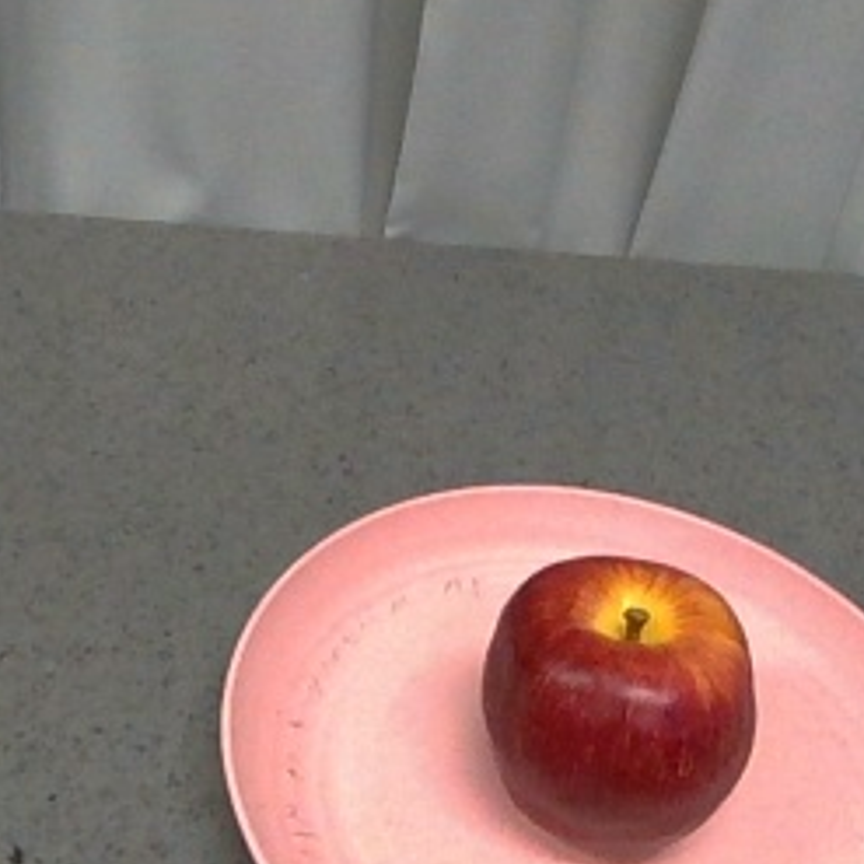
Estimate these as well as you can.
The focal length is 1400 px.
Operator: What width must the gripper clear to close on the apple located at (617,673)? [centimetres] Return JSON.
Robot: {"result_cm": 7.3}
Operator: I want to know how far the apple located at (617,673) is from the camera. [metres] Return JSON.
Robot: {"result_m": 0.378}
